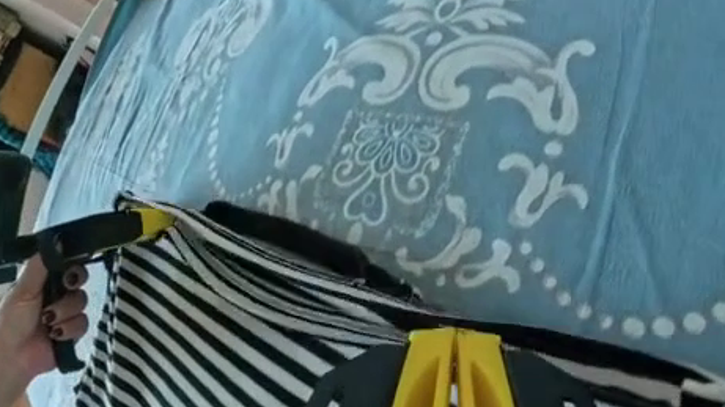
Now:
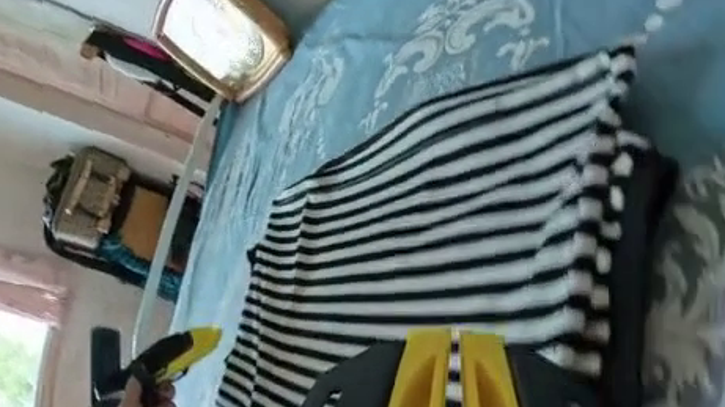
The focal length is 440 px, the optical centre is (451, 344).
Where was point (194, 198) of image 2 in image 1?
[83, 71]
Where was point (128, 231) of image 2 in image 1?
[5, 96]
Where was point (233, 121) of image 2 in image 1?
[134, 8]
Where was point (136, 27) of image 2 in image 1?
out of view
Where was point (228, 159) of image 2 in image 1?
[116, 59]
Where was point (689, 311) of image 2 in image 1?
out of view
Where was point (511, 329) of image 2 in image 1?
out of view
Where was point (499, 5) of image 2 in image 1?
[522, 60]
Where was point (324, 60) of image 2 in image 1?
out of view
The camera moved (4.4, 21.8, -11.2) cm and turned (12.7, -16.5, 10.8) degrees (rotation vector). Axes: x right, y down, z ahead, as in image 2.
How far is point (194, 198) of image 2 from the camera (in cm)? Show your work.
Match in image 1: (83, 71)
Lens distortion: too large to triangulate
Depth by eye ≈ 236.9 cm
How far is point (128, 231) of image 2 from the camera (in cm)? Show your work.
Match in image 1: (5, 96)
Lens distortion: too large to triangulate
Depth by eye ≈ 220.4 cm
